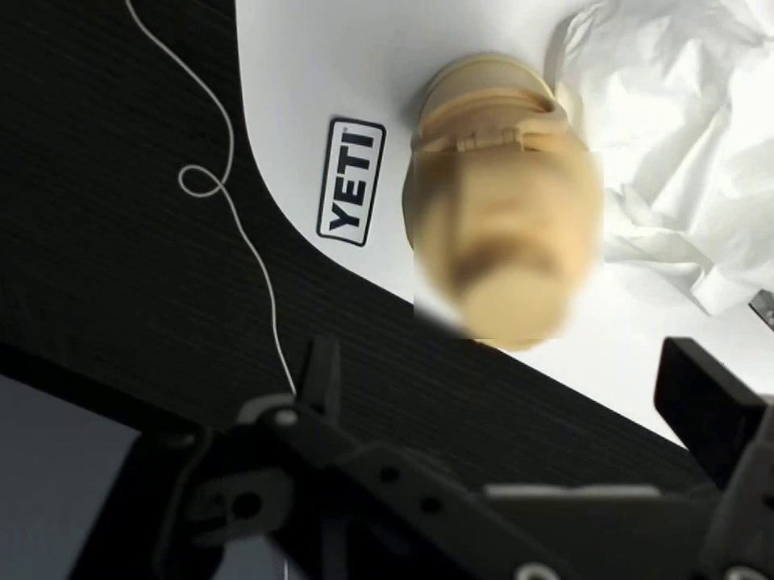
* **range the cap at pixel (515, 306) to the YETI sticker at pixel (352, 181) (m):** 0.279
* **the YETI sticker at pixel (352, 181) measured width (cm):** 4.2
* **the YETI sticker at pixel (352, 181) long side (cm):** 10.0
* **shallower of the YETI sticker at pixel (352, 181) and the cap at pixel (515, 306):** cap
